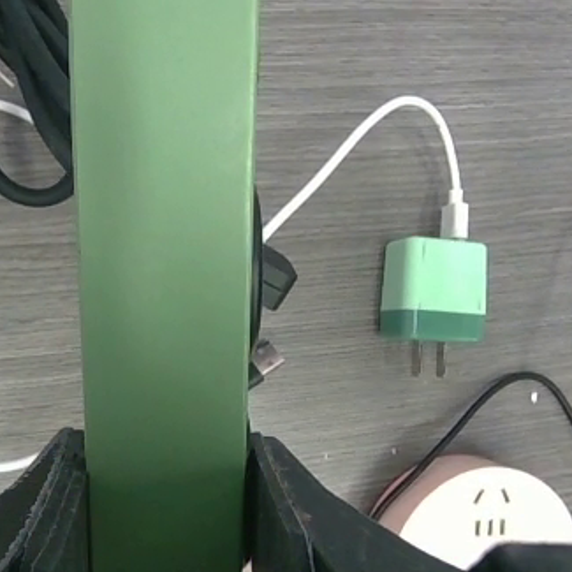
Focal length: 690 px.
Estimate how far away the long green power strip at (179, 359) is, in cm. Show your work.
Real span ~ 2.7 cm
Opposite edges: (83, 359), (247, 359)
Span in the image = 247 - 83 = 164 px
Depth = focal length * real span / span in the image = 690 * 2.7 / 164 = 11.4 cm
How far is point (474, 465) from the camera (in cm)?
31.1
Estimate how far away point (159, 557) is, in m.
0.124
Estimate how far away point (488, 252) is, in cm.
33.1
